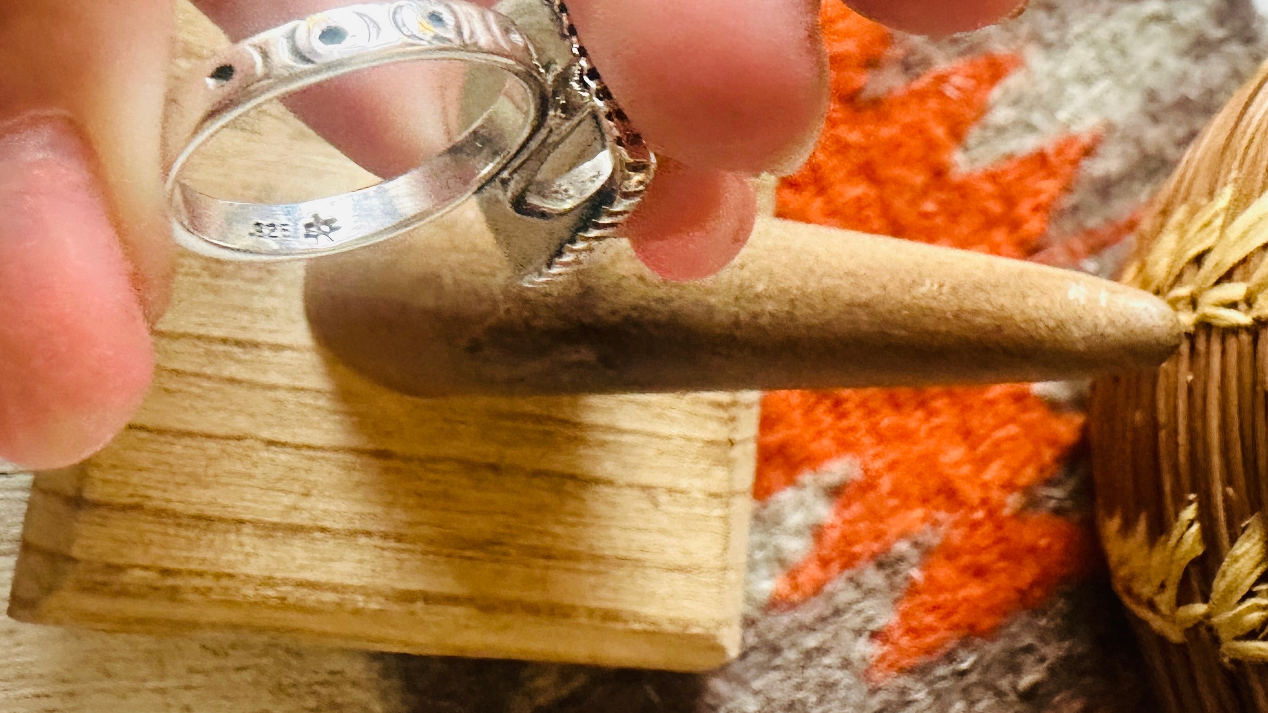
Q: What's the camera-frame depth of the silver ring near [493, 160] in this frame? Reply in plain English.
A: Depth: 5.1 inches.
